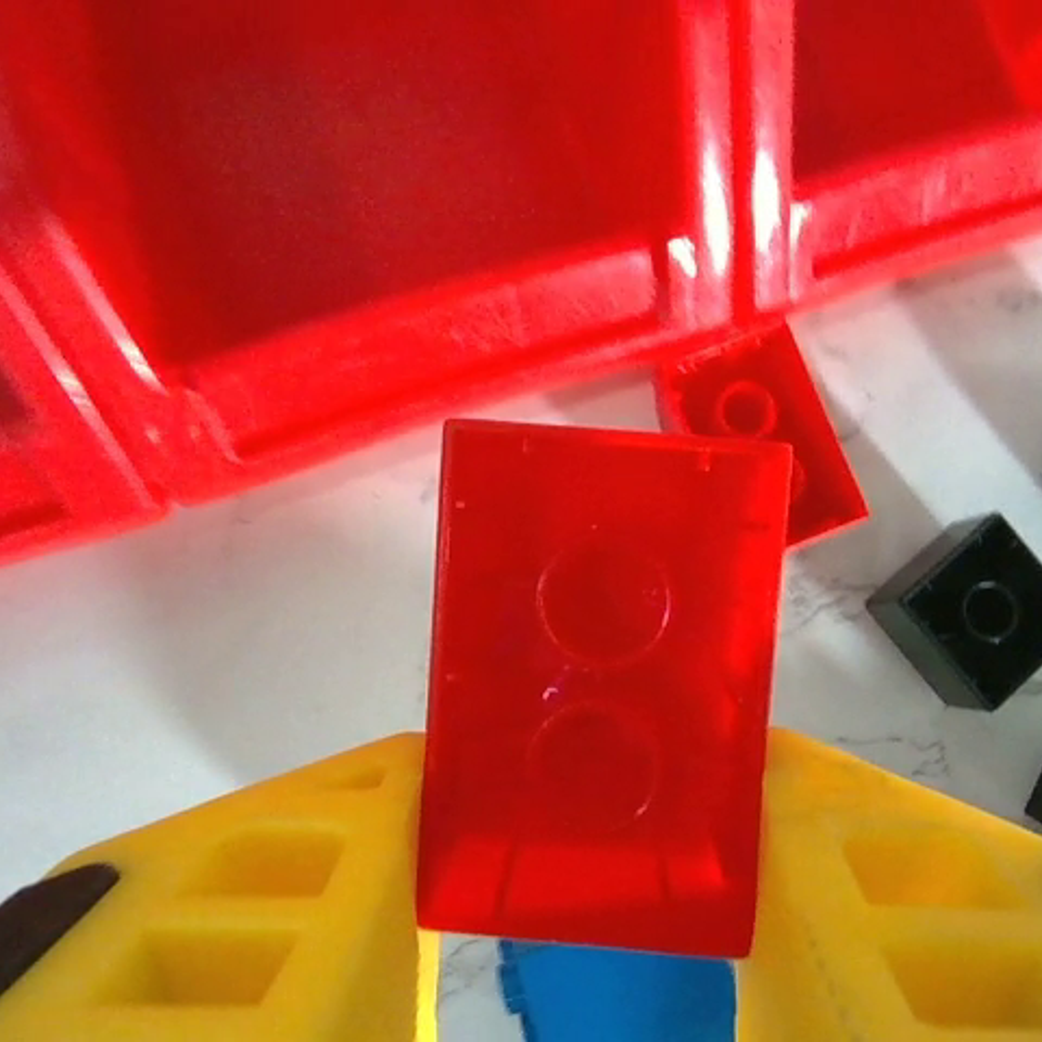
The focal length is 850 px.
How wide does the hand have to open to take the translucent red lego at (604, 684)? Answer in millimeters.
About 32 mm across.
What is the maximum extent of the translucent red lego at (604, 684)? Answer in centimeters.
Approximately 4.8 cm.
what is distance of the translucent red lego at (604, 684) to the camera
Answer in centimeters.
7.8 cm or so.
